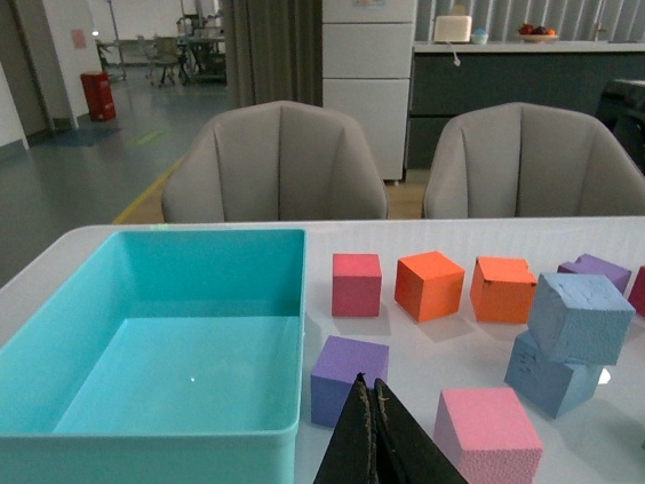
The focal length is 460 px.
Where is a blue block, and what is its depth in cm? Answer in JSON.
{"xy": [581, 317], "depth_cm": 37.3}
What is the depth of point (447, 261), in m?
0.57
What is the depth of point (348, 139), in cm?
97.9
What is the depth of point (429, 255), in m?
0.58
